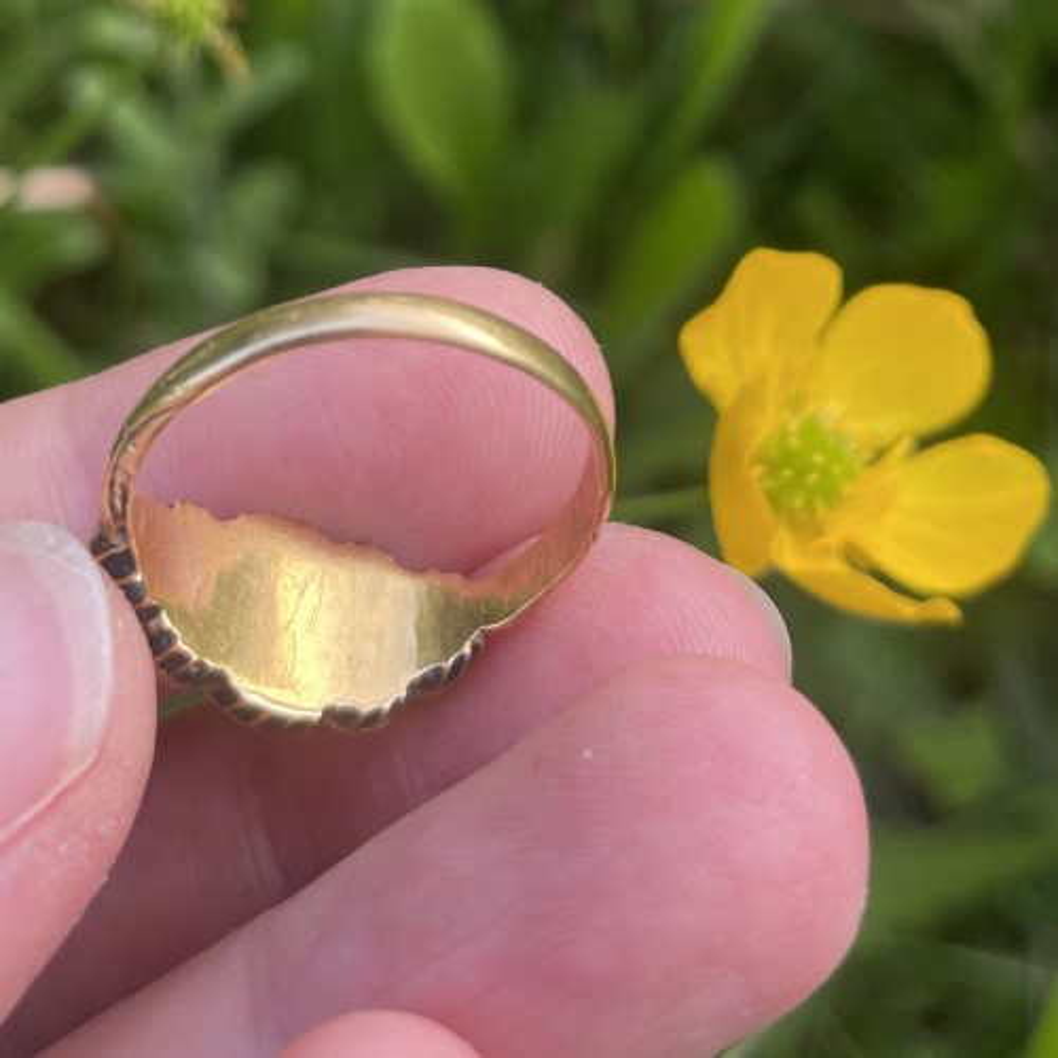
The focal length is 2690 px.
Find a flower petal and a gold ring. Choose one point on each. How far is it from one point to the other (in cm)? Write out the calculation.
Flower petal: pixel (959, 515), depth ≈ 13.9 cm
Gold ring: pixel (307, 582), depth ≈ 12.4 cm
Gap in the image plane ≈ 3.3 cm
Depth gap = 13.9 - 12.4 = 1.5 cm
Distance = sqrt(gap in the image plane^2 + depth gap^2) = sqrt(3.3^2 + 1.5^2) = 3.6 cm
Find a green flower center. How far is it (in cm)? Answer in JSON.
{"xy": [807, 466], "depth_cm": 13.7}
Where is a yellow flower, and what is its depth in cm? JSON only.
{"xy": [858, 441], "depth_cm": 14.1}
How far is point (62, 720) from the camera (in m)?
0.11
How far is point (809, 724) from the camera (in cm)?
11.4
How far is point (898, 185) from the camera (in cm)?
17.8
